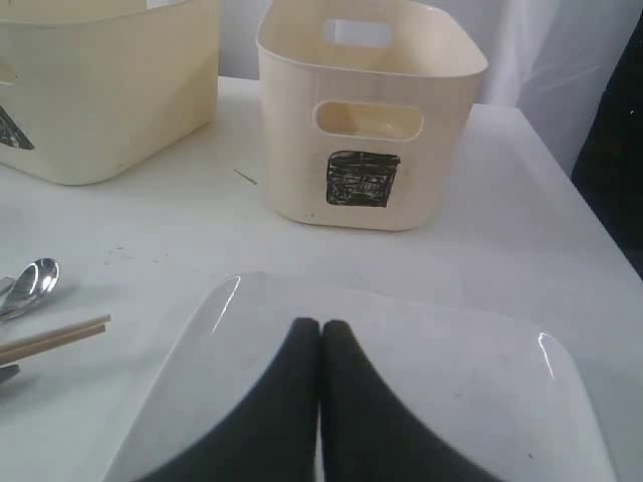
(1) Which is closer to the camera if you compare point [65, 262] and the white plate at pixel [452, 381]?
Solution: The white plate at pixel [452, 381].
